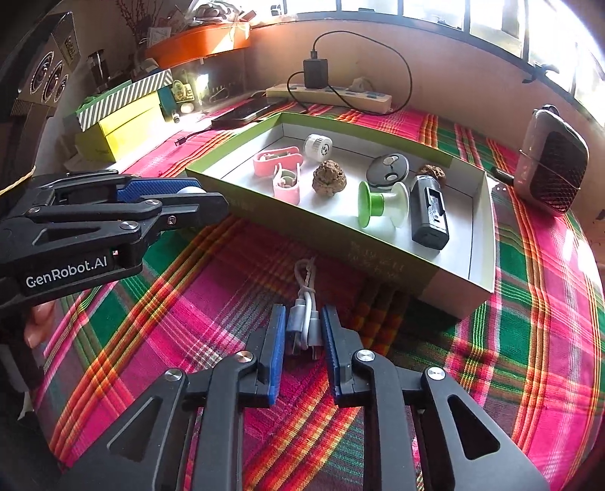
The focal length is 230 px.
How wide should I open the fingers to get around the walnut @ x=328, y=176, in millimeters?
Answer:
27 mm
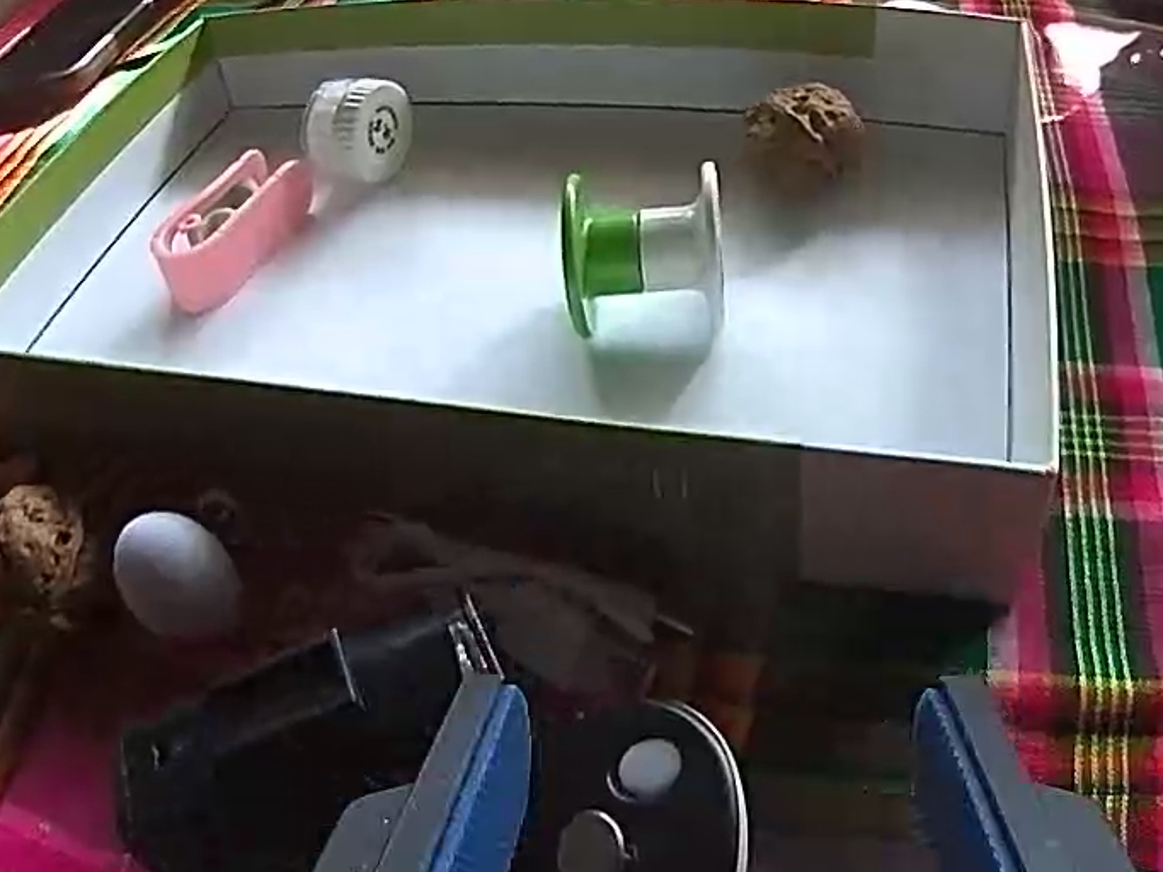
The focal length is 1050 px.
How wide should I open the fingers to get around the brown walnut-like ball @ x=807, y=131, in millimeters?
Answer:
27 mm
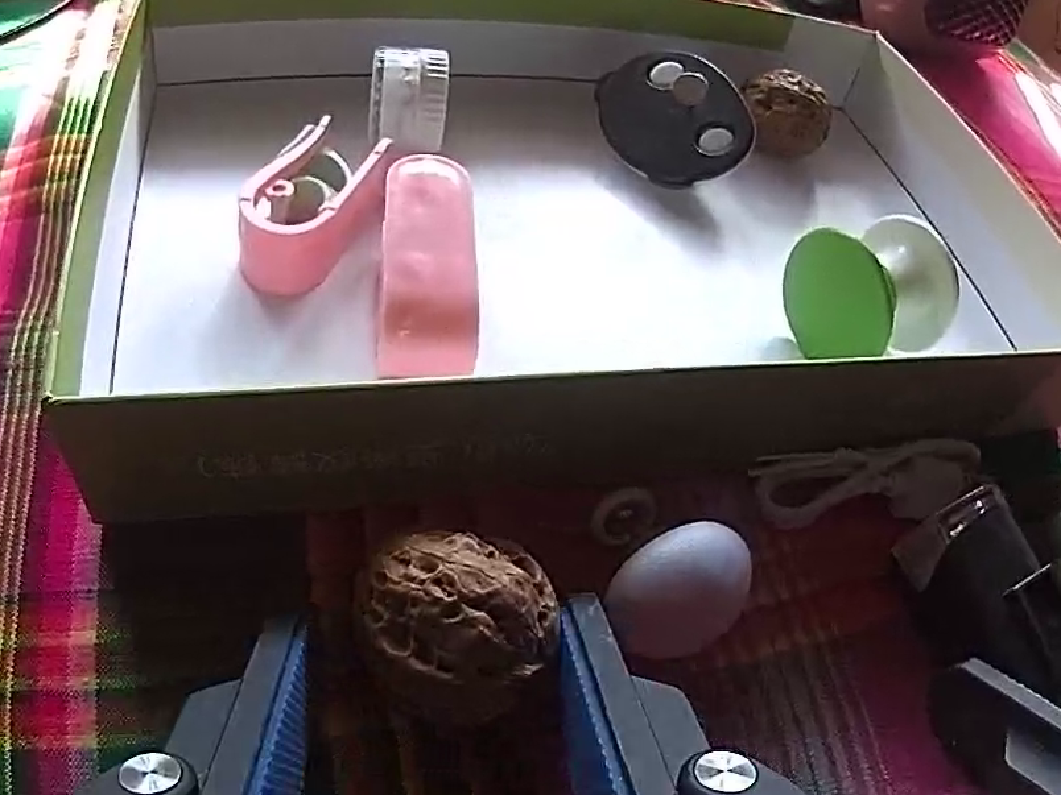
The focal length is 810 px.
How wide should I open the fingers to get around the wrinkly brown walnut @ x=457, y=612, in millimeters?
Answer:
28 mm
